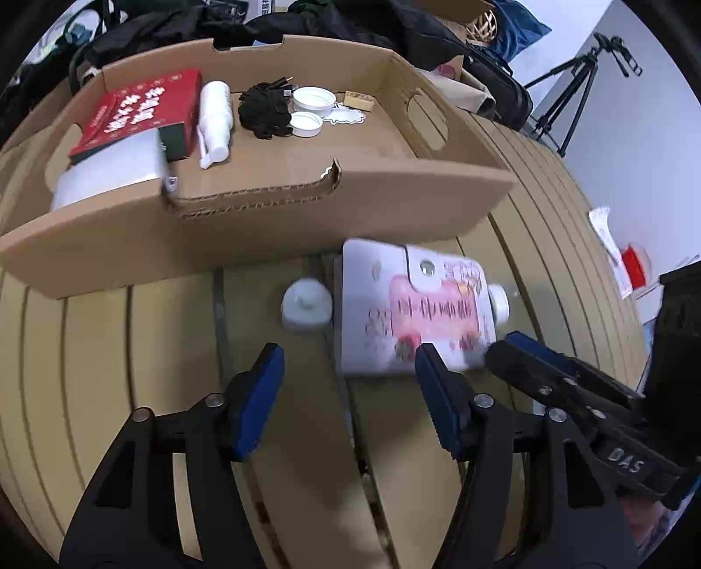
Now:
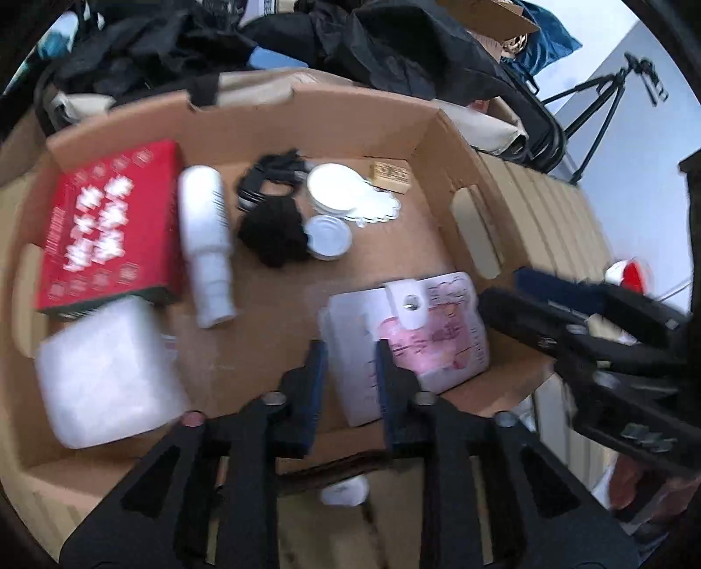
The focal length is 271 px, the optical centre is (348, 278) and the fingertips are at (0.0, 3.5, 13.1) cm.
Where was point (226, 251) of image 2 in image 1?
[230, 121]
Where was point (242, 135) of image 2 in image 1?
[247, 70]
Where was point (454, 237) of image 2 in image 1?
[410, 132]
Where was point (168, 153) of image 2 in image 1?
[193, 75]
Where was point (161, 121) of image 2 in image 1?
[191, 56]
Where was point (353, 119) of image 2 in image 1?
[327, 59]
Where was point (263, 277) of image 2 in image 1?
[255, 144]
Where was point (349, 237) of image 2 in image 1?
[323, 124]
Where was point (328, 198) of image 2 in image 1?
[307, 100]
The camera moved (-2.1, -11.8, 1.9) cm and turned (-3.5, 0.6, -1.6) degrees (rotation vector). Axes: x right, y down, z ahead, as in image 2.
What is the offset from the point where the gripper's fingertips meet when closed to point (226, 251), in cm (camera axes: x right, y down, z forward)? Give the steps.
In image 1: (230, 121)
Lens distortion: too large to triangulate
Estimated depth ≈ 13.9 cm
Right of the camera ≈ -6.8 cm
Down from the camera ≈ -1.5 cm
Offset = (right, down, depth) - fingertips = (-6.8, -1.5, 13.9) - (0.0, 3.5, 13.1) = (-6.8, -5.0, 0.8) cm
If I closed now, would that point be between the fingertips? no
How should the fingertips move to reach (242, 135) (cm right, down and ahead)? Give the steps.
In image 1: (247, 70)
Lens distortion: too large to triangulate
Estimated depth ≈ 15.3 cm
Right of the camera ≈ -7.1 cm
Down from the camera ≈ -9.7 cm
Offset = (right, down, depth) - fingertips = (-7.1, -9.7, 15.3) - (0.0, 3.5, 13.1) = (-7.1, -13.2, 2.2) cm
If I closed now, would that point be between the fingertips? no
